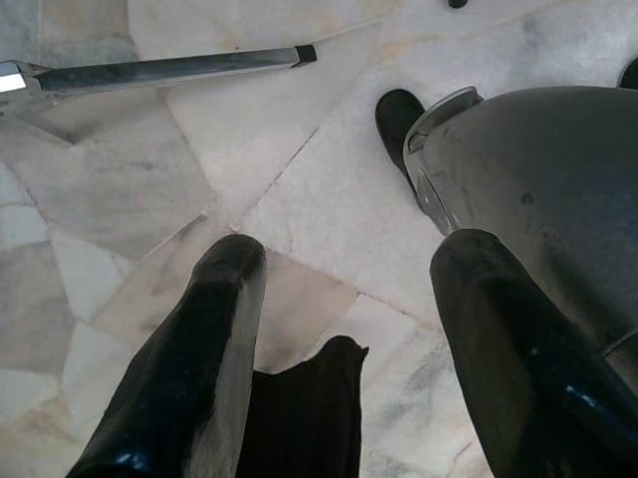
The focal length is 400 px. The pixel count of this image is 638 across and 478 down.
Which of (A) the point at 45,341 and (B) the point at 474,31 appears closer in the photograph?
(B) the point at 474,31

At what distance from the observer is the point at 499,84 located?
1.781 ft

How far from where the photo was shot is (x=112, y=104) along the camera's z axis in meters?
0.594

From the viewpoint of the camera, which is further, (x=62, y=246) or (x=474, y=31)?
(x=62, y=246)

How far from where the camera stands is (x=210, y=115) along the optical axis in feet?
1.924

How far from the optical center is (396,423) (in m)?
0.719

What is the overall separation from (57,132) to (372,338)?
23.73 inches

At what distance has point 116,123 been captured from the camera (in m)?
0.602

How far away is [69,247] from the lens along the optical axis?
67.8 centimetres

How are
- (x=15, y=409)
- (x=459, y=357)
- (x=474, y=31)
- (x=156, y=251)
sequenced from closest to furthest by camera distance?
(x=459, y=357), (x=474, y=31), (x=156, y=251), (x=15, y=409)

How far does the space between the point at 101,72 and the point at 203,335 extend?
37.5 centimetres

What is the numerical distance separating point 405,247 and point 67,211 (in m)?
0.559

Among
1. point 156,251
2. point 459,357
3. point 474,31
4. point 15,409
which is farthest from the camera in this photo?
point 15,409

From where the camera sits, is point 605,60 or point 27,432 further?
point 27,432

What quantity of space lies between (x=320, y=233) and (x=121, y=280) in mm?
360

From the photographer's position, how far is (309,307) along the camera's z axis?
0.666 m

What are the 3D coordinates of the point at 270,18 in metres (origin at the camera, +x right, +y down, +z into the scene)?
(-0.073, -0.303, 0.541)

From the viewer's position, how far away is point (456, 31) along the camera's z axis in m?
0.529

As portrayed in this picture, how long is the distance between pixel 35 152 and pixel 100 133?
12.2 centimetres

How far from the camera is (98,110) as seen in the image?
0.599 meters

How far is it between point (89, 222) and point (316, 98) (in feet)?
1.406

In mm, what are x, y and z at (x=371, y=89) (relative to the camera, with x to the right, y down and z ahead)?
(66, -212, 560)

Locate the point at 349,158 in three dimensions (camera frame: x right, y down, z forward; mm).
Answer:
(37, -120, 591)
